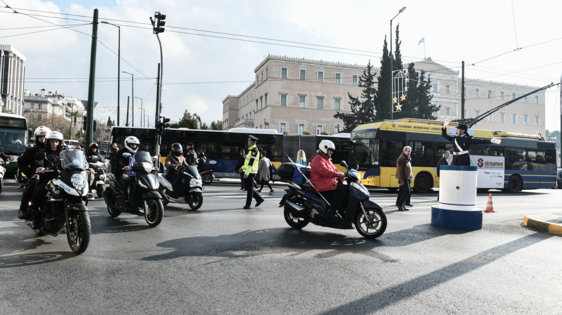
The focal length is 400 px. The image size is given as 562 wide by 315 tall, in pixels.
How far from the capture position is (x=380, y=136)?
1833 cm

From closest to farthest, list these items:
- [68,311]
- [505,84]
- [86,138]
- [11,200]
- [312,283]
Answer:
[68,311]
[312,283]
[11,200]
[86,138]
[505,84]

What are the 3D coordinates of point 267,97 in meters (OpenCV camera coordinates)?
(-1.89, -8.56, 57.69)

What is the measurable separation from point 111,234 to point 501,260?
579cm

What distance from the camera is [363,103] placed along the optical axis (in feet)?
146

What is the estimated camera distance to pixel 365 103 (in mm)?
44656

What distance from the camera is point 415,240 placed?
6.68 m

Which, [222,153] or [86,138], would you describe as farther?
[222,153]

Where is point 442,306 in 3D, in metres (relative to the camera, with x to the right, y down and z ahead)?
(1.44, 1.33, 3.60)

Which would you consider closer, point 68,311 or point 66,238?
point 68,311

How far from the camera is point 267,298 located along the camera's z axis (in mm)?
3658

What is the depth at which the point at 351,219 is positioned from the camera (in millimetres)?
6715

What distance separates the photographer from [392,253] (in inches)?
223

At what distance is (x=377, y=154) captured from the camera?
18.2 meters

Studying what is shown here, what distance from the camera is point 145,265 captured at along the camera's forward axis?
4617 millimetres

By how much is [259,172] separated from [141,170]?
269 inches

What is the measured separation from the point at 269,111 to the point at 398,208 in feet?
152

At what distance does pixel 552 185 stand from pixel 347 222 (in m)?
20.8

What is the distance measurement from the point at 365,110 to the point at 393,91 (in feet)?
56.0

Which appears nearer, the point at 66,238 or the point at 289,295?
the point at 289,295

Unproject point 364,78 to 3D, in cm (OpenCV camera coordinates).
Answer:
(1216, -1146, 5884)

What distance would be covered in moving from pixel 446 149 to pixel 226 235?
52.1ft

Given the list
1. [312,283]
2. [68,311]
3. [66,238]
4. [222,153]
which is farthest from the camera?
[222,153]
